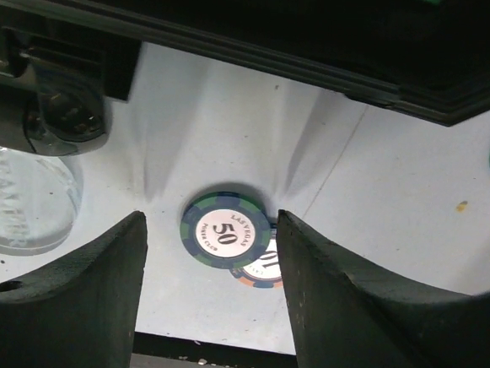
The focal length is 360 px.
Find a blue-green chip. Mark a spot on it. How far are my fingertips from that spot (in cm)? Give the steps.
Where the fingertips would meet: pixel (210, 219), depth: about 14.9 cm
Blue-green chip: pixel (225, 228), depth: about 16.0 cm
Ahead = object depth - fingertip depth = 16.0 - 14.9 = 1.1 cm
Right of the fingertips: about 0.6 cm
Down from the fingertips: about 0.5 cm
Total distance = sqrt(ahead^2 + right^2 + down^2) = sqrt(1.1^2 + 0.6^2 + 0.5^2) = 1.3 cm
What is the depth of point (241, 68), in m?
0.125
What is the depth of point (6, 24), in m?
0.075
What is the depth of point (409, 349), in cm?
5.3
